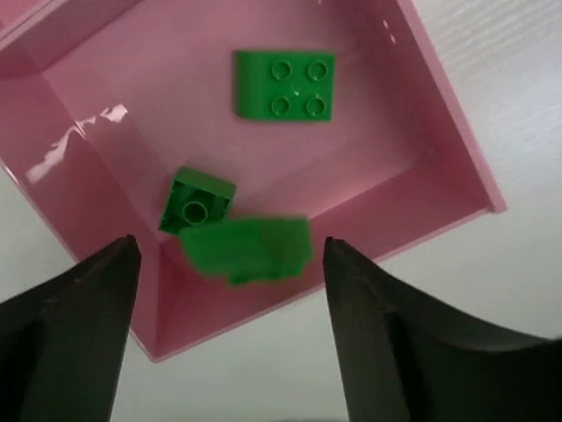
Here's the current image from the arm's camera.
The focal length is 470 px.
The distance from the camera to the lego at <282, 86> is 22 cm.
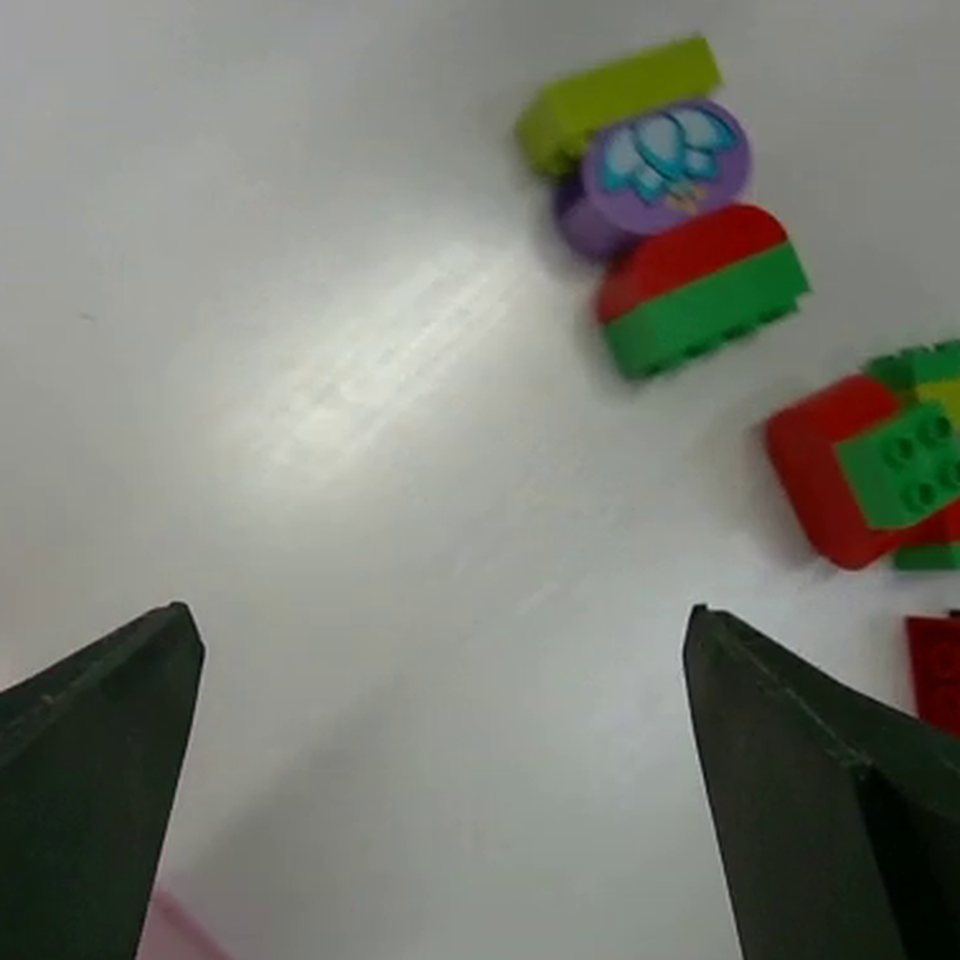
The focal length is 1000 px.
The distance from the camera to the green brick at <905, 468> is 32 cm.
